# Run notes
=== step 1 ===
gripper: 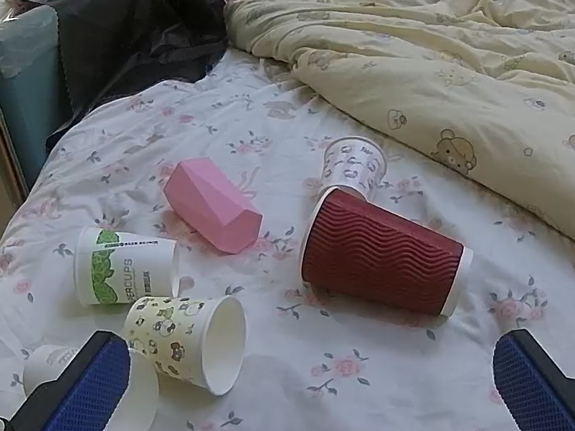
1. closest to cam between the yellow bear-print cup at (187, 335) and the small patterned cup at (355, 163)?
The yellow bear-print cup, by the look of it.
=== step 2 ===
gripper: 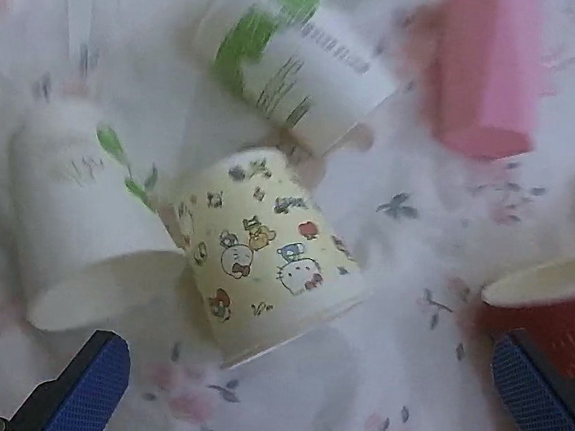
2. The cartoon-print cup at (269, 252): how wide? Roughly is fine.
The cartoon-print cup at (269, 252): about 6 cm.
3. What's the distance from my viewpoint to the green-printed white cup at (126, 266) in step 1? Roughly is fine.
About 34 cm from the camera.
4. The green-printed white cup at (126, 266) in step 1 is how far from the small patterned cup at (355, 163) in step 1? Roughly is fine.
I get 25 cm.
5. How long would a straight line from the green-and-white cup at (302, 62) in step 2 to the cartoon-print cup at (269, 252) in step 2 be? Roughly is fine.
They're about 8 cm apart.
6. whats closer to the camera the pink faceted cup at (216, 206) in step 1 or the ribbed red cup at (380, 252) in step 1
I'd say the ribbed red cup.
